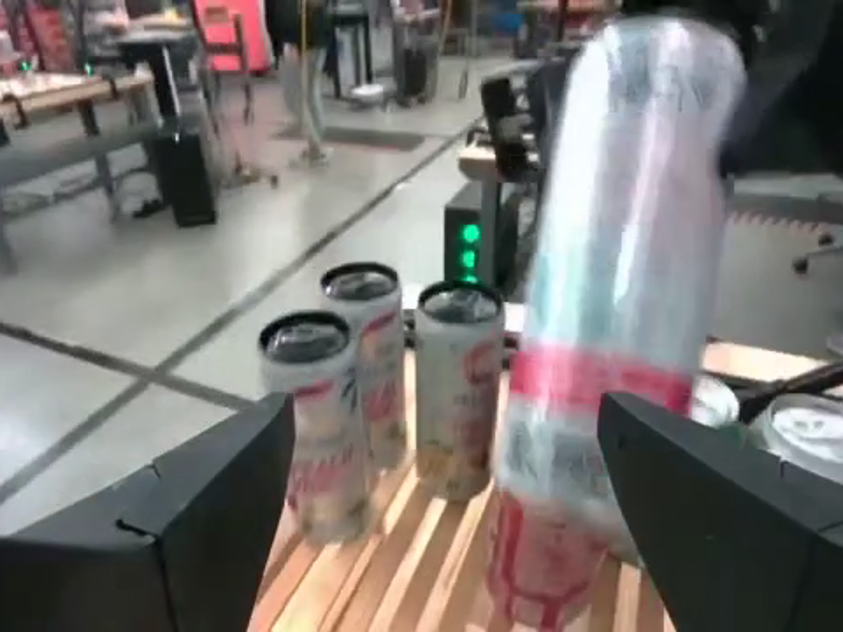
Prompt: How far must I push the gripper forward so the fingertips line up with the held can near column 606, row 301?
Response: 57 mm

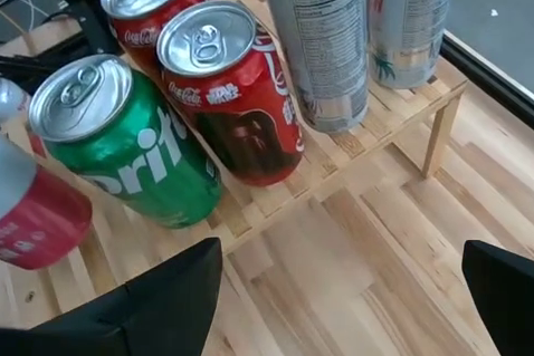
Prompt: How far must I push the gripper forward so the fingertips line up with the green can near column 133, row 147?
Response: 86 mm

